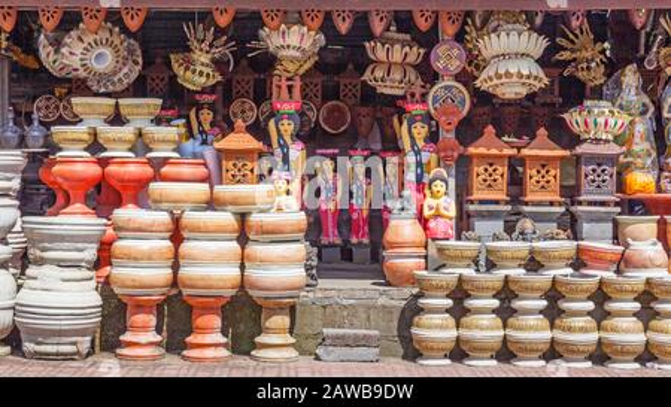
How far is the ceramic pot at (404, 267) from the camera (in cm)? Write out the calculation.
Edges: (382, 266), (426, 266)
Actual span ~ 35.7 cm
Span in pixels = 426 - 382 = 44 px
Focal length ~ 1040 px
Distance = focal length * actual span / span in pixels = 1040 * 35.7 / 44 = 843.8 cm
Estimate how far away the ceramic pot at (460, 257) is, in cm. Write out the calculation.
Edges: (435, 249), (481, 249)
Actual span ~ 34.9 cm
Span in pixels = 481 - 435 = 46 px
Distance = focal length * actual span / span in pixels = 1040 * 34.9 / 46 = 789.0 cm
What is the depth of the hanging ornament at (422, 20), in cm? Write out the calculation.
Edges: (412, 15), (436, 15)
Actual span ~ 20.6 cm
Span in pixels = 436 - 412 = 24 px
Distance = focal length * actual span / span in pixels = 1040 * 20.6 / 24 = 892.7 cm
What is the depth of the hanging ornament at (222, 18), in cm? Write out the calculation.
Edges: (211, 13), (235, 13)
Actual span ~ 20.1 cm
Span in pixels = 235 - 211 = 24 px
Distance = focal length * actual span / span in pixels = 1040 * 20.1 / 24 = 871.0 cm
